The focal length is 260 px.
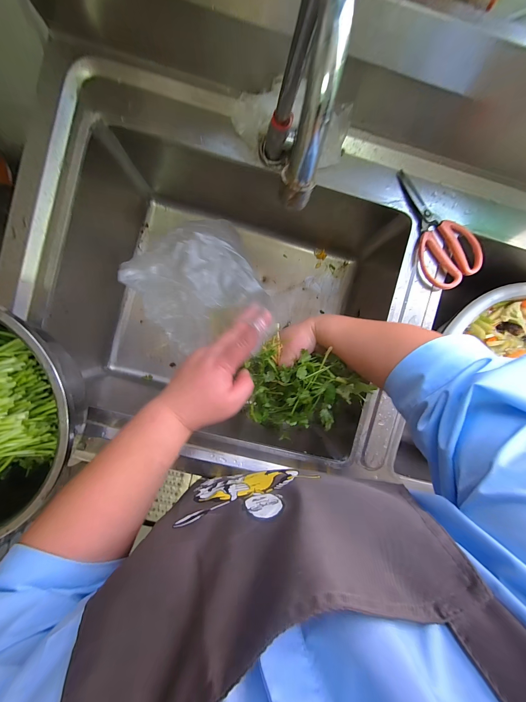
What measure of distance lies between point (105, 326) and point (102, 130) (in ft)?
1.128

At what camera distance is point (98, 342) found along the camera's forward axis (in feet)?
1.852

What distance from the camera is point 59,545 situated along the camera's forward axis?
0.729 ft

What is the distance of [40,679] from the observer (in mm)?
142

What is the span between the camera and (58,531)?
22.7 cm

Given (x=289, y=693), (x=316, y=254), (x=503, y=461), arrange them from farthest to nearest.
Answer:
(x=316, y=254) → (x=503, y=461) → (x=289, y=693)

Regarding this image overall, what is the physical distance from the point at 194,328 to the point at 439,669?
1.025ft

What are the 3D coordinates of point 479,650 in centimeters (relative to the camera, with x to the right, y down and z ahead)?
(10.0, 13.8, 12.2)

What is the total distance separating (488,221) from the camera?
1.376 feet

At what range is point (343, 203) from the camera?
569 millimetres

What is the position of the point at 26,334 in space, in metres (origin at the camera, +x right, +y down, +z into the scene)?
(-0.249, -0.018, 0.278)

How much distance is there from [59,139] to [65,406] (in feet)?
1.205

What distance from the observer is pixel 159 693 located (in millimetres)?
125

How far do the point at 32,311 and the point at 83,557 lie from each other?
0.333 m

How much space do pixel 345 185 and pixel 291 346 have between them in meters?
0.261

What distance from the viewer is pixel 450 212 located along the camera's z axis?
0.414m

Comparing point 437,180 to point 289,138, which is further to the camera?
point 437,180

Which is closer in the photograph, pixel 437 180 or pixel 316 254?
pixel 437 180

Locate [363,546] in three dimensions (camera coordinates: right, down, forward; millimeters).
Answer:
(65, 127, 171)

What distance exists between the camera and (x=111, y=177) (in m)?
0.439

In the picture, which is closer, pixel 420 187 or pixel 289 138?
pixel 289 138

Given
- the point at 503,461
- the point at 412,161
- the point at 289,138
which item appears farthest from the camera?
the point at 412,161

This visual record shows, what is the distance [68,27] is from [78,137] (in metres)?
0.136
